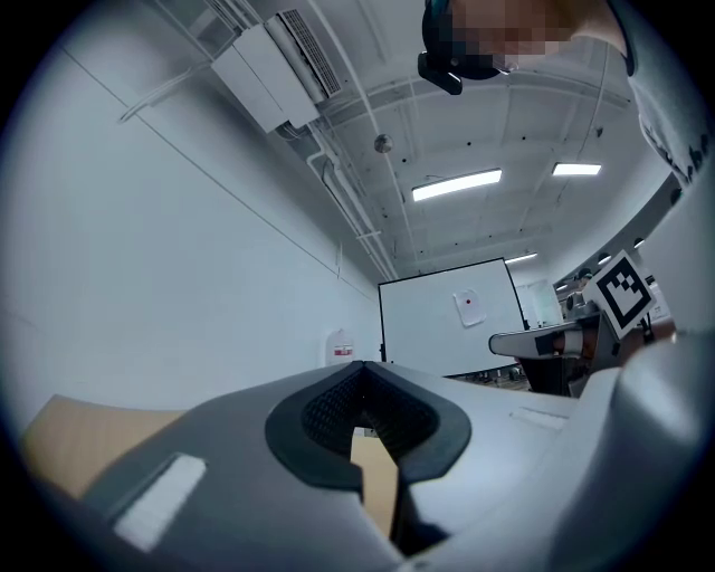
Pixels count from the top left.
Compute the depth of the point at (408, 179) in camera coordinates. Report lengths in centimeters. 234.3 centimeters.
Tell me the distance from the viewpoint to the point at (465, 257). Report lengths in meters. 4.341 meters.
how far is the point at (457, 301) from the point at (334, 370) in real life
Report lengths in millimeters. 1347 millimeters.
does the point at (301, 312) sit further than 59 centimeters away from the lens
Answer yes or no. Yes.
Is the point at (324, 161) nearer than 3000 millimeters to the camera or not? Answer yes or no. Yes.
